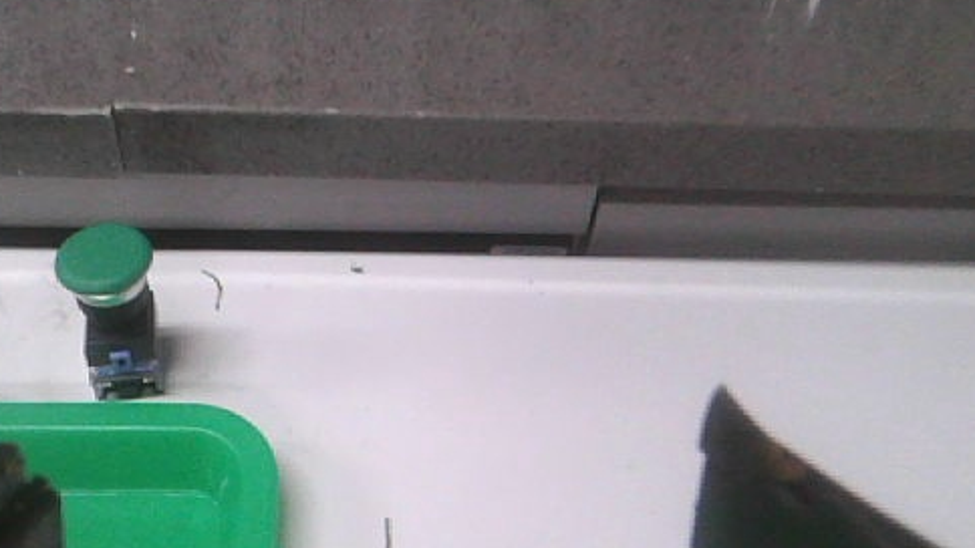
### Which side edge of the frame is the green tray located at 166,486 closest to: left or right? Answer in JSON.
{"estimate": "left"}

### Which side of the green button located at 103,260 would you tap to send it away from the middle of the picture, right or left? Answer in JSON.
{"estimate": "right"}

